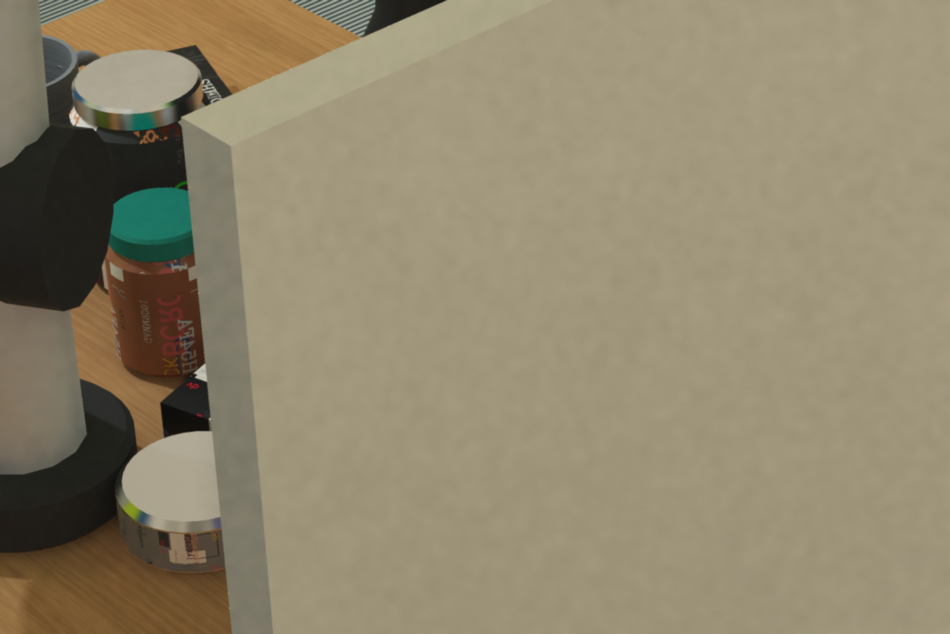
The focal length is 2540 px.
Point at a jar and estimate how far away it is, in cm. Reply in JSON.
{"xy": [154, 283], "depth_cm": 141.8}
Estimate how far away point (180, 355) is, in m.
1.448
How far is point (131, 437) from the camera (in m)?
1.361
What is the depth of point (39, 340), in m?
1.294
